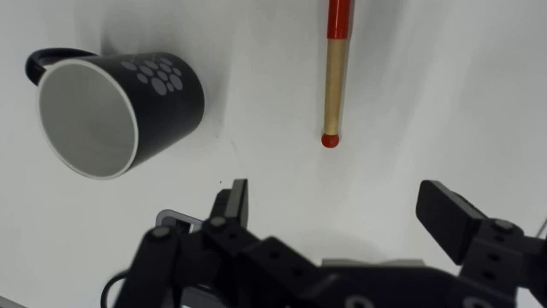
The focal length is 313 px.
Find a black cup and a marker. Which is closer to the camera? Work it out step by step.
Black cup: pixel (149, 110), depth ≈ 20.9 cm
Marker: pixel (336, 72), depth ≈ 24.0 cm
Comparison: 20.9 < 24.0
Answer: black cup
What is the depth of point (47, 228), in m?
0.40
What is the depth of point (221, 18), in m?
0.26
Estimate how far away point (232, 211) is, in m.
0.12
